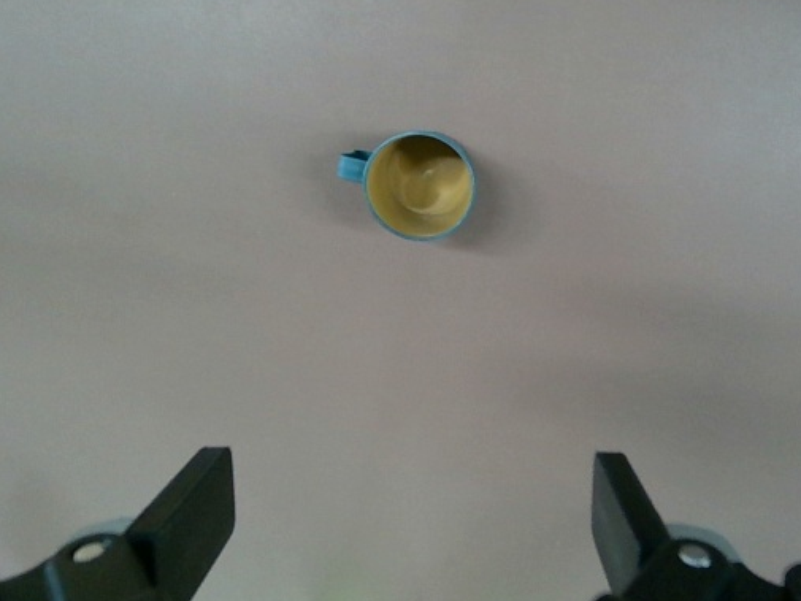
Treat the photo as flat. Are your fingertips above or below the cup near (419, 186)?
In the photo, the fingertips are below the cup near (419, 186).
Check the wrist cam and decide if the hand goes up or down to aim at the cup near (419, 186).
Up, toward the cup near (419, 186).
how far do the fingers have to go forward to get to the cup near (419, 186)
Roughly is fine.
0.40 m ahead.
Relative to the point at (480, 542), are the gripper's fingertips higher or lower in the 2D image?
In the 2D image, the gripper's fingertips appear higher than the point at (480, 542).
